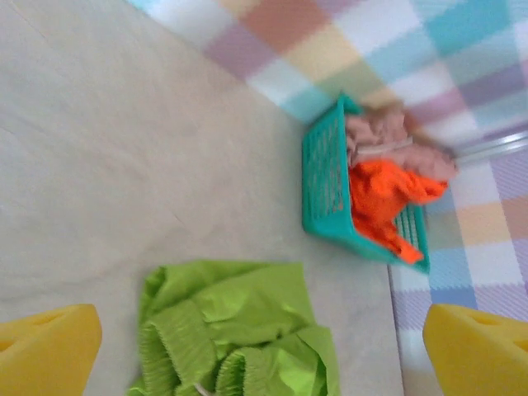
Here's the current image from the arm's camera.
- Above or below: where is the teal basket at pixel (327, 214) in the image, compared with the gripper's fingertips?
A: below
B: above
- B: above
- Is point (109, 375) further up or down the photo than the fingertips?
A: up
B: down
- B: down
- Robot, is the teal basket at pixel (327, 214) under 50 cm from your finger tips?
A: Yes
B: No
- A: Yes
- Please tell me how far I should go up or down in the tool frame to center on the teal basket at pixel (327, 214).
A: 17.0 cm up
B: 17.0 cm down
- B: 17.0 cm down
